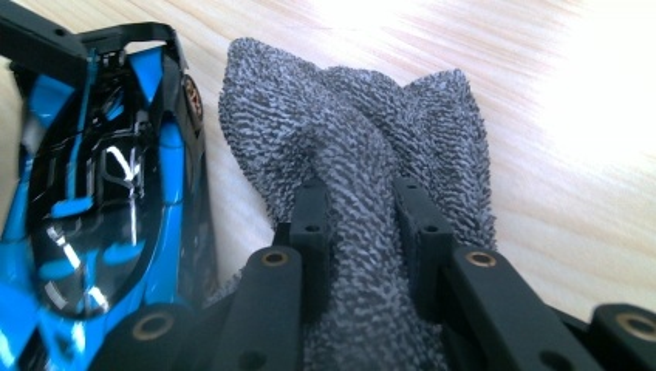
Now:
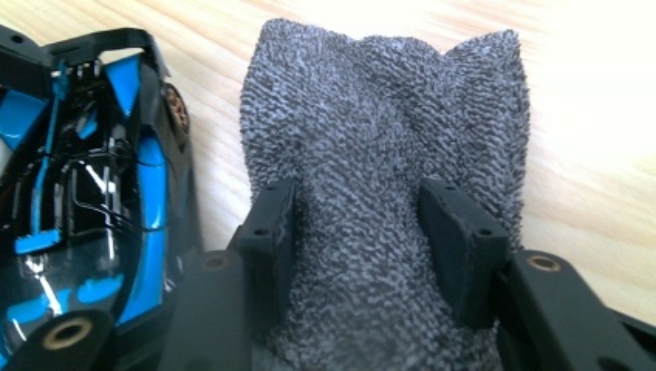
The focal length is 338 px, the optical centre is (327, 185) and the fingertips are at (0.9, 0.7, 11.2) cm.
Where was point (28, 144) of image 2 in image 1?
[60, 123]
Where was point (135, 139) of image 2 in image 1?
[157, 123]
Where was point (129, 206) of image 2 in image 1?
[151, 182]
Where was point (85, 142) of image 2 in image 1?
[113, 123]
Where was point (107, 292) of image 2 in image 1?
[130, 256]
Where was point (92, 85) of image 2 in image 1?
[118, 72]
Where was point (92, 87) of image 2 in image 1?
[118, 74]
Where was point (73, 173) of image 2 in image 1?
[103, 150]
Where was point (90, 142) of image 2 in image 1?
[117, 124]
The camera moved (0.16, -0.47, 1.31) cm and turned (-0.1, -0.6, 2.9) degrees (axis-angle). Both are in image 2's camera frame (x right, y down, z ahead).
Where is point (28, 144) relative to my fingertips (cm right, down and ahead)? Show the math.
In image 1: (60, 123)
Lens distortion: small
Without the rotation = (60, 123) rotated by (0.1, 0.6, -2.9) degrees = (63, 136)
Parallax in x = 63 - 28 = 35 px
Pixels from centre = 63 - 327 = -264 px
Depth = (focal length * move right - pixels from centre * move ahead) / parallax = (338 * 0.16 - (-264) * 1.31) / 35 = (54.08 - (-345.84)) / 35 = 399.92 / 35 = 11.4 cm
Right of the camera = (x - centre x) * depth / focal length = (28 - 327) * 11.4 / 338 = -10.1 cm
Down from the camera = (y - centre y) * depth / focal length = (144 - 185) * 11.4 / 338 = -1.4 cm
From the fingertips = (right, down, depth) - fingertips = (-10.1, -1.4, 11.4) - (0.9, 0.7, 11.2) = (-11.0, -2.1, 0.2) cm
Between the fingers? no
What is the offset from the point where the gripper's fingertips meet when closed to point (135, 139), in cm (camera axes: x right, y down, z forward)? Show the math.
In image 1: (157, 123)
Lens distortion: small
Without the rotation = (157, 123) rotated by (0.1, 0.6, -2.9) degrees = (158, 131)
Parallax in x = 158 - 135 = 23 px
Pixels from centre = 158 - 327 = -169 px
Depth = (focal length * move right - pixels from centre * move ahead) / parallax = (338 * 0.16 - (-169) * 1.31) / 23 = (54.08 - (-221.39)) / 23 = 275.47 / 23 = 12.0 cm
Right of the camera = (x - centre x) * depth / focal length = (135 - 327) * 12.0 / 338 = -6.8 cm
Down from the camera = (y - centre y) * depth / focal length = (139 - 185) * 12.0 / 338 = -1.6 cm
From the fingertips = (right, down, depth) - fingertips = (-6.8, -1.6, 12.0) - (0.9, 0.7, 11.2) = (-7.7, -2.3, 0.8) cm
Between the fingers? no
